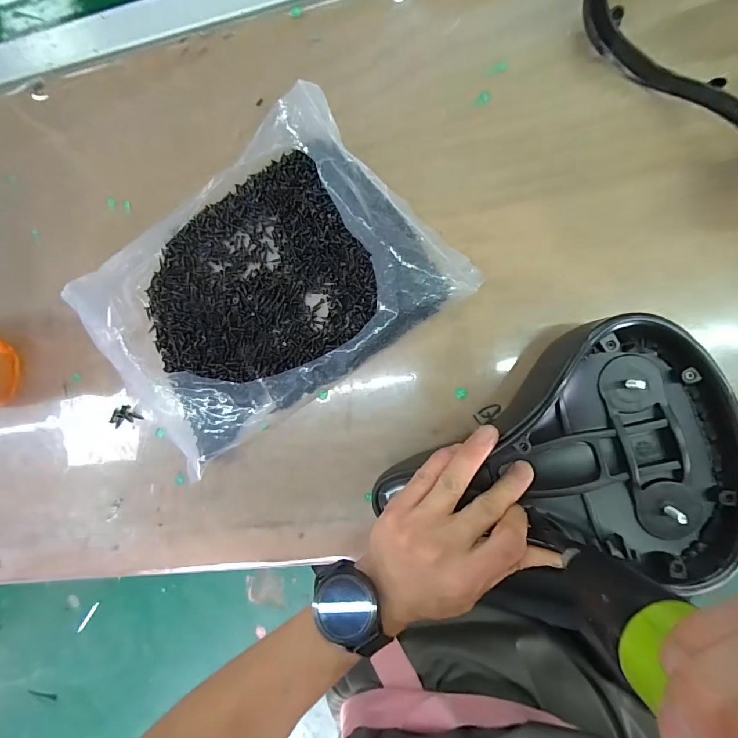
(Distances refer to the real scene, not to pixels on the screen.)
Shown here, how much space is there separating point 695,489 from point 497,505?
139 mm

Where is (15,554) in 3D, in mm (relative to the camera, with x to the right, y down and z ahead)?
(-368, 194, 407)

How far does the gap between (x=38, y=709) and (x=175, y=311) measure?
5.706 ft

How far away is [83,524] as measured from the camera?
395mm

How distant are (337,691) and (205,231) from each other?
456mm

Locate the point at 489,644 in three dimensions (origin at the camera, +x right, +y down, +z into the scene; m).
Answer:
(0.109, 0.248, 0.351)

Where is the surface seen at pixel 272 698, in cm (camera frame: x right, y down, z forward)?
(-6.6, 22.5, 26.6)

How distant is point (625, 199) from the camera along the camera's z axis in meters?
0.313

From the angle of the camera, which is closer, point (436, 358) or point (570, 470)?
point (570, 470)

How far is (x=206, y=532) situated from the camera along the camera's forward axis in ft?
1.231

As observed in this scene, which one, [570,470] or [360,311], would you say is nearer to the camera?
[570,470]

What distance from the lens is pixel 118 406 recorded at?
1.271 feet

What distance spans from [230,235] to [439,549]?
1.043 feet

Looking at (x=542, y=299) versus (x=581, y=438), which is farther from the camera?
(x=542, y=299)

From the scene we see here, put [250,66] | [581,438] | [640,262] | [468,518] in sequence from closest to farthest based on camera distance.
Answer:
[468,518]
[581,438]
[640,262]
[250,66]

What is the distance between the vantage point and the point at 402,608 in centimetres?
27.1

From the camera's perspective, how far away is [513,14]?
0.319 m

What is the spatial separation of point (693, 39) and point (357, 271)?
0.314m

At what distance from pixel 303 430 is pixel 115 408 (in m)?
0.192

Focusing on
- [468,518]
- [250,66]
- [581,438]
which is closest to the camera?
[468,518]

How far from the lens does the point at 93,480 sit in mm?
395

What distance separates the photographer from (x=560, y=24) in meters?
0.313

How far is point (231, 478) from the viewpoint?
0.374m
